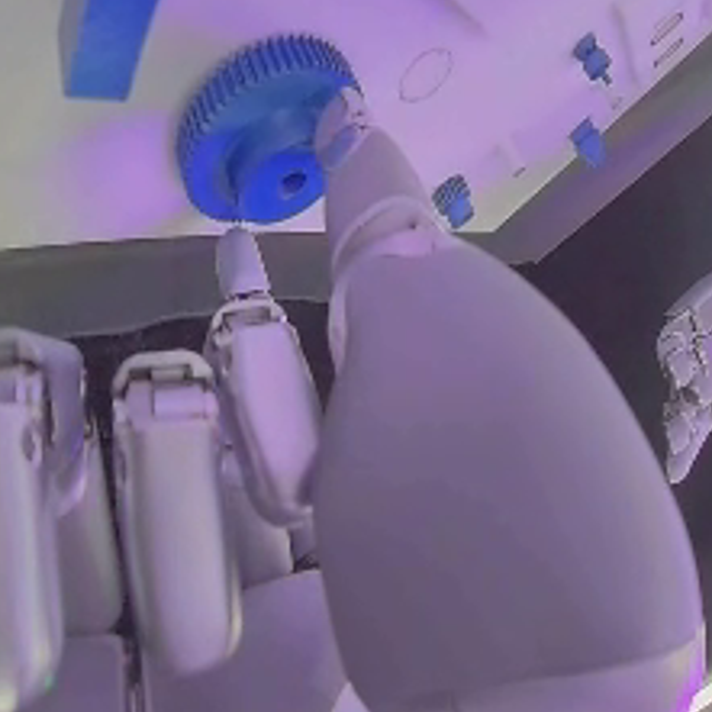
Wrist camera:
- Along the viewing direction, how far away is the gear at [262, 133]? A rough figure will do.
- 11 cm
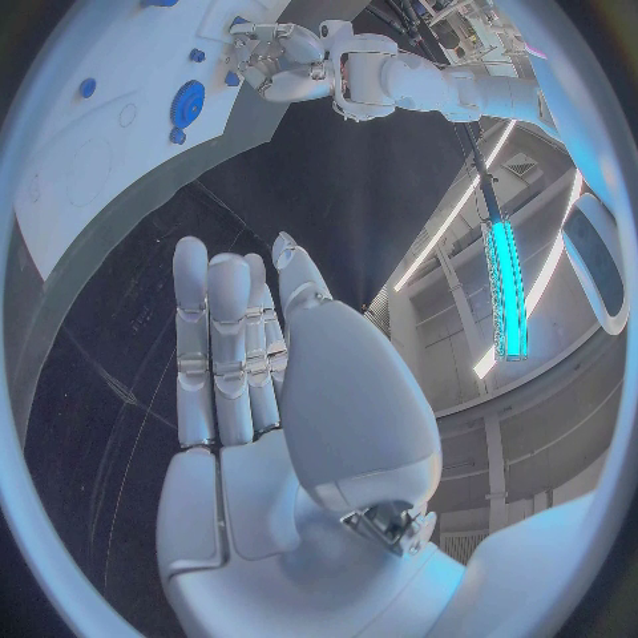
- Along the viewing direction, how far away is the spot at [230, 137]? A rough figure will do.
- 34 cm
